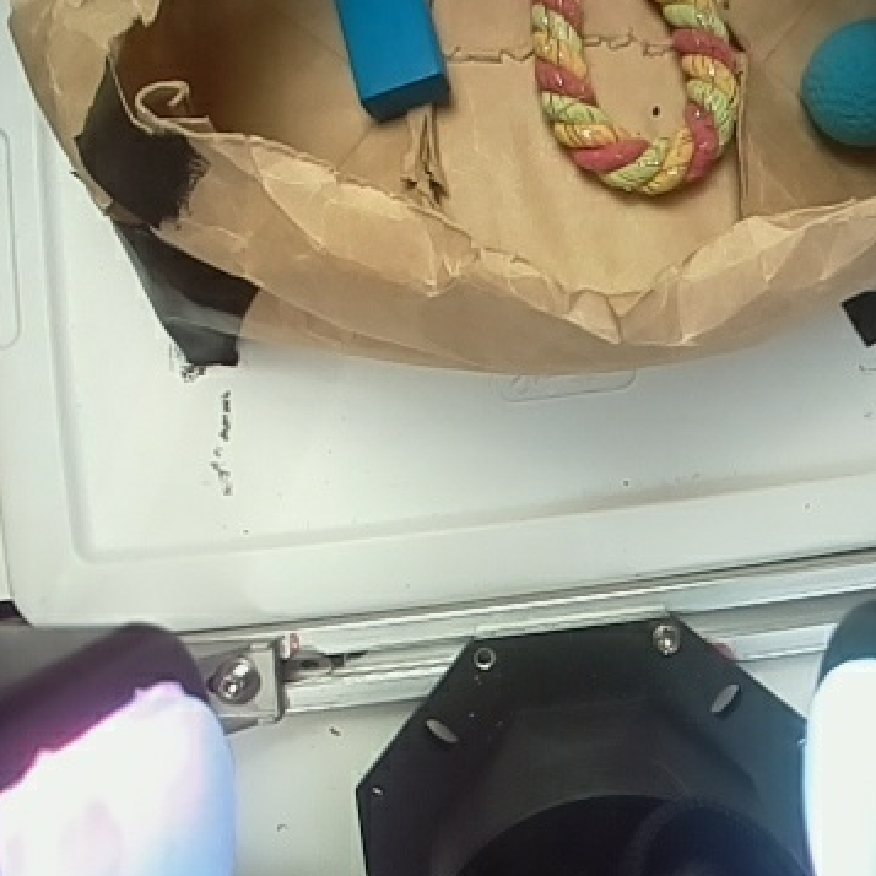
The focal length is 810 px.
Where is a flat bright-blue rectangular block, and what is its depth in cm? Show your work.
Pixel: (386, 18)
Opposite edges: (343, 34), (428, 10)
Apparent size = √((428 - 343)² + (34 - 10)²) = 88 px
True size ≈ 3.0 cm
Depth = focal length · true size / apparent size = 810 · 3.0 / 88 = 27.6 cm
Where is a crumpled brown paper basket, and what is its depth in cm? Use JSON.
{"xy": [479, 268], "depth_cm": 15.6}
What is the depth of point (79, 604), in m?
0.28
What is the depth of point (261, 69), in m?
0.29
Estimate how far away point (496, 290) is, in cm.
15.5
